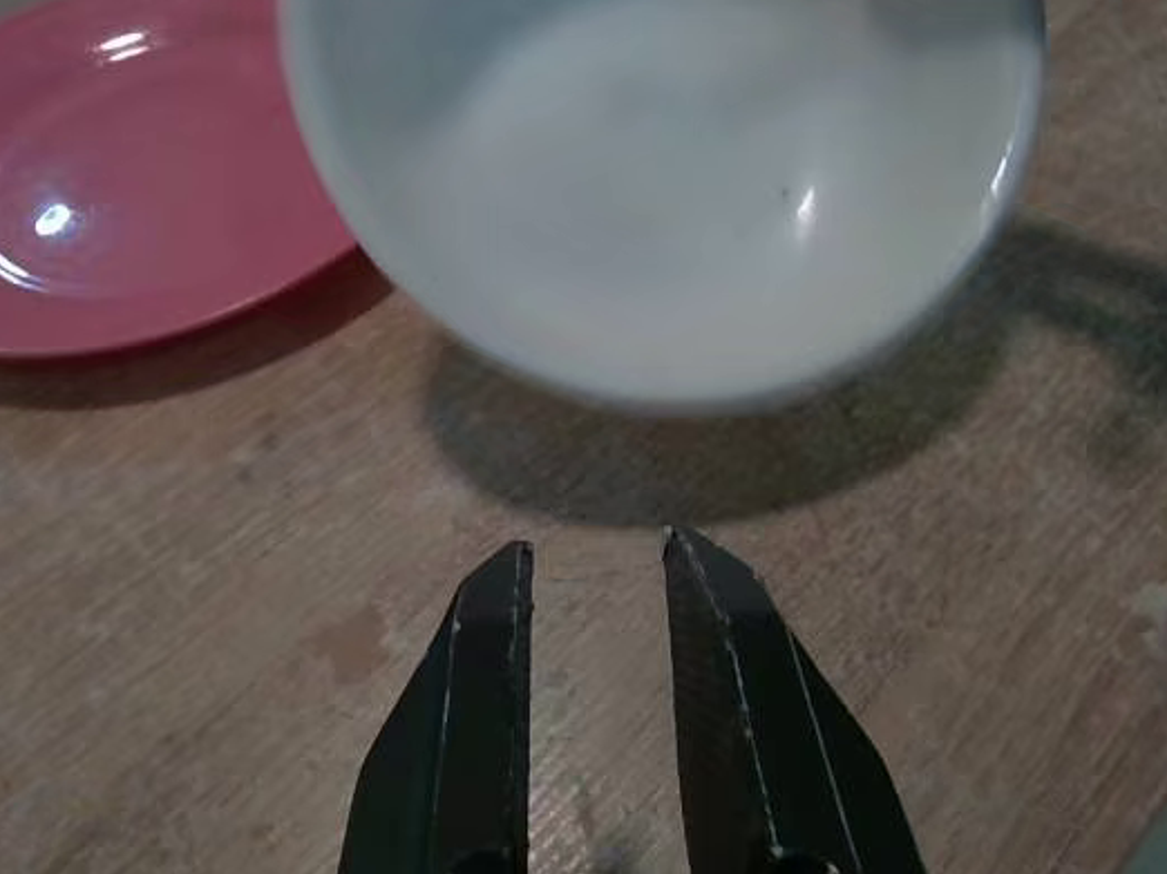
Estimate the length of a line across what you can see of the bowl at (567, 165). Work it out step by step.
Physical span ~ 13.6 cm
Edges: (316, 165), (1025, 165)
Span in the image = 1025 - 316 = 709 px
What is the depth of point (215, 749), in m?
0.186
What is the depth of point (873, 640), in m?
0.188
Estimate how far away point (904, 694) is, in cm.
18.1
